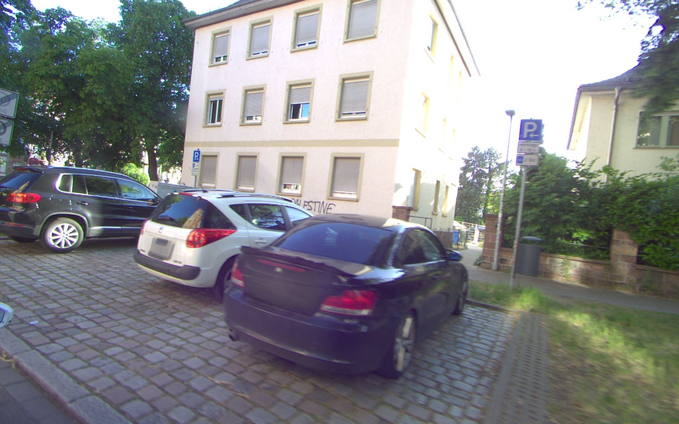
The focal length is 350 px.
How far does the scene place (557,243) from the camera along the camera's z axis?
10.0m

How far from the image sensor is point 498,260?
10.5 meters

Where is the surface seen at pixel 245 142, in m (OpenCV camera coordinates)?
(-4.50, -3.57, 16.40)

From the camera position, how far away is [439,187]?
686 inches

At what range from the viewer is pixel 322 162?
46.4 ft

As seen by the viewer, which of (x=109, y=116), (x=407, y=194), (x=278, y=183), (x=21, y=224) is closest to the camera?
(x=21, y=224)

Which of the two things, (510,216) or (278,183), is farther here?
(278,183)

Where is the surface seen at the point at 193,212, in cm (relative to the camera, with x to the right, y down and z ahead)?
(-199, -11, 471)

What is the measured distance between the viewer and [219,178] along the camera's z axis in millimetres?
17306

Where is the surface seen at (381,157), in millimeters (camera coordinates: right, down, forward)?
(1468, -2288, 12829)

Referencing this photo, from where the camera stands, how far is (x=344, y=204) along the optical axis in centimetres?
1355

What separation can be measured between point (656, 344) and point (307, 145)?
12316 millimetres

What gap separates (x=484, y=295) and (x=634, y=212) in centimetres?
576

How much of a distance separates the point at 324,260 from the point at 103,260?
5.77 meters

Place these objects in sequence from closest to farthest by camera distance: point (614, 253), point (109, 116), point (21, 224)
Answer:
point (21, 224)
point (614, 253)
point (109, 116)

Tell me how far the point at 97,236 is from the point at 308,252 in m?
6.29

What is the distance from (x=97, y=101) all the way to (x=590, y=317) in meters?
20.2

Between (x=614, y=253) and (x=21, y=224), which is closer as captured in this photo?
(x=21, y=224)

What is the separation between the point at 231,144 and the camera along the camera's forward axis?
1691cm

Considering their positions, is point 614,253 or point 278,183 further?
point 278,183

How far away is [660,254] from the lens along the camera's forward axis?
346 inches

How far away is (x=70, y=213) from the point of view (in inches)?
269

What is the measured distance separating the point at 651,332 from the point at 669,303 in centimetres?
395
